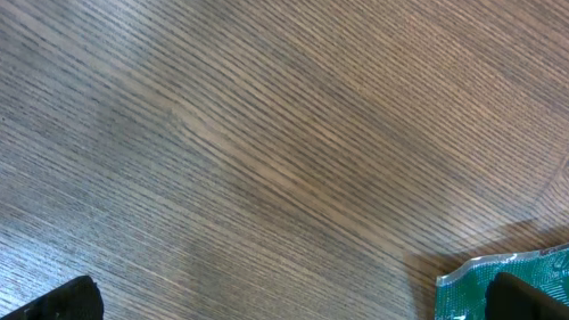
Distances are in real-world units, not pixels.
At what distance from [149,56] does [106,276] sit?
0.10m

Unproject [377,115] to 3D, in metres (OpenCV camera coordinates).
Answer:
(0.041, -0.020, 0.164)

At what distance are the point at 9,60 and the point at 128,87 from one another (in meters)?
0.05

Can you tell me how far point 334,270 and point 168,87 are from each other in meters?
0.11

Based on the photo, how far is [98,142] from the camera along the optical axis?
0.514ft

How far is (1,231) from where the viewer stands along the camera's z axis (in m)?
0.16

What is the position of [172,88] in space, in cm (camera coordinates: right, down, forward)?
(-4.7, -3.0, 15.7)

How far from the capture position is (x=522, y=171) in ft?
0.56

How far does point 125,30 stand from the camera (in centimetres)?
15.4

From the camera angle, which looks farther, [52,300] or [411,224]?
[411,224]

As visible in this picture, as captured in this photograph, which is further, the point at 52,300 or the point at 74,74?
the point at 74,74

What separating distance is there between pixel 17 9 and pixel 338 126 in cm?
13.9

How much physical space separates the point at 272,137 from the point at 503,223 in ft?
0.39

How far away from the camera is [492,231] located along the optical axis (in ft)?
0.56

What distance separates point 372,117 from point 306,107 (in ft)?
0.10

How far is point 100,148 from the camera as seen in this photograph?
15.7 cm

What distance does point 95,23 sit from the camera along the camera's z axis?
0.15 m

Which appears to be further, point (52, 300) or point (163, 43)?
point (163, 43)

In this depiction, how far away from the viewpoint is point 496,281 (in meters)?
0.09

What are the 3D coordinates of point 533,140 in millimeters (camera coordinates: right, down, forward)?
(117, -9, 170)

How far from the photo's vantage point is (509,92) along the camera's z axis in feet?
0.55
